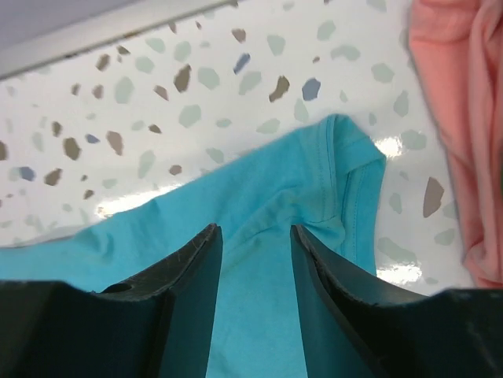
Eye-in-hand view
If the gripper moves 13 centimetres in the direction it points, is it still short of the turquoise cloth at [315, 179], or not? Yes or no? No
Which direction, left or right, aligns the end effector with the turquoise cloth? From what I can see, right.
